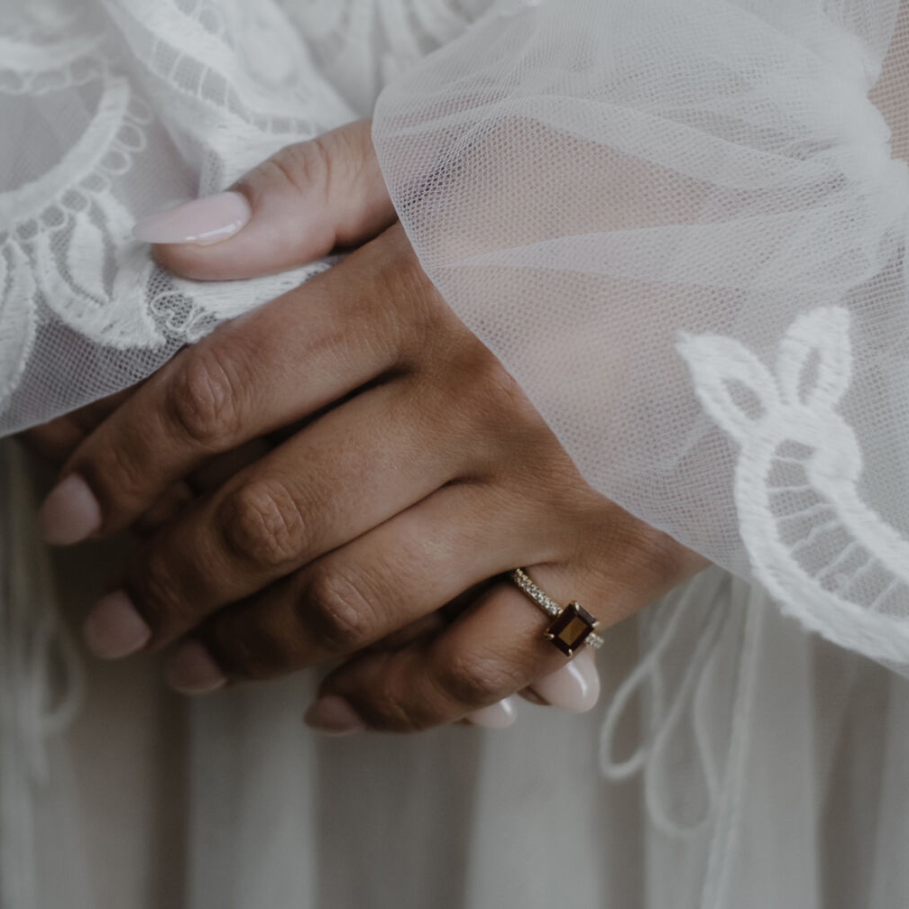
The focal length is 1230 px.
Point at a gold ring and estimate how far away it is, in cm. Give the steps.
Position in the image: (561, 617)
Opposite edges: (512, 572), (598, 649)
Apparent size = √((598 − 512)² + (649 − 572)²) = 115 px
Real size ≈ 1.9 cm
Depth = focal length × real size / apparent size = 1230 × 1.9 / 115 = 20.3 cm
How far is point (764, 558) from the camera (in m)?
0.17
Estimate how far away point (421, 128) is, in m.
0.19
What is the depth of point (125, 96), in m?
0.22
